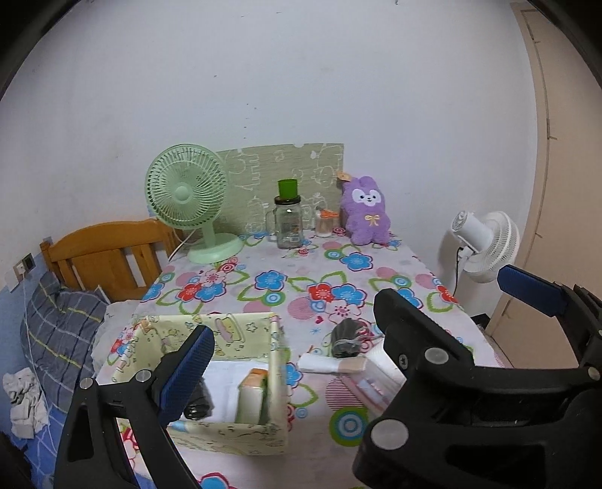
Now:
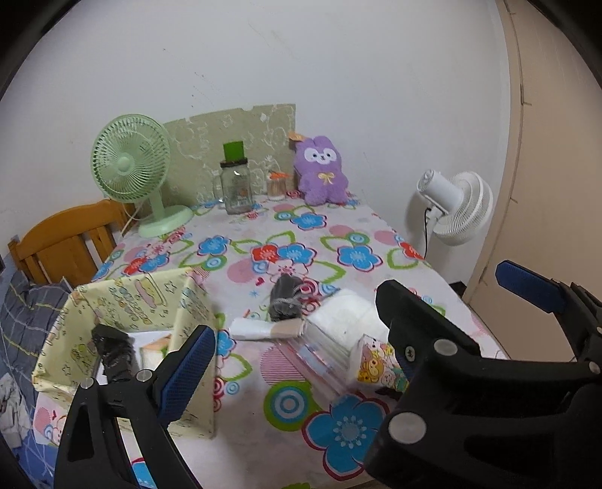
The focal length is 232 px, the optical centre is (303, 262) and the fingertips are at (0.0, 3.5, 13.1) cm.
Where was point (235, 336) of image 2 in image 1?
[303, 369]
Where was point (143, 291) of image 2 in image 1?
[223, 328]
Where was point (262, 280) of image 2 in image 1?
[321, 319]
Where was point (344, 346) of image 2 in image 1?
[394, 379]
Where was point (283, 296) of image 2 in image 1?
[347, 338]
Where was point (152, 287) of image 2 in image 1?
[233, 326]
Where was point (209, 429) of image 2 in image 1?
[287, 447]
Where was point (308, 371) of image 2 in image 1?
[366, 400]
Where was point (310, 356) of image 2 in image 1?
[368, 387]
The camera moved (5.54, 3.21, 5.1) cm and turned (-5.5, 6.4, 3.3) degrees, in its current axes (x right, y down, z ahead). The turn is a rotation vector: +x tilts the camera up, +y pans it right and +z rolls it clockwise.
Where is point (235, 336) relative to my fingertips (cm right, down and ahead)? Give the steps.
Same point in image 1: (303, 369)
Lens distortion: too large to triangulate
Depth by eye ≈ 25.7 cm
Right of the camera ≈ -8.0 cm
Down from the camera ≈ 8.7 cm
From the fingertips = (right, down, depth) - fingertips = (-8.0, 8.7, 25.7) - (0.0, 3.5, 13.1) = (-8.0, 5.2, 12.6) cm
If I closed now, would that point be between the fingertips? no
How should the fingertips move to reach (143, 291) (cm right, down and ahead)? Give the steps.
Same point in image 1: (223, 328)
Lens distortion: too large to triangulate
Depth by eye ≈ 22.0 cm
Right of the camera ≈ -18.4 cm
Down from the camera ≈ 3.3 cm
From the fingertips = (right, down, depth) - fingertips = (-18.4, 3.3, 22.0) - (0.0, 3.5, 13.1) = (-18.4, -0.2, 8.9) cm
If I closed now, would that point be between the fingertips? no
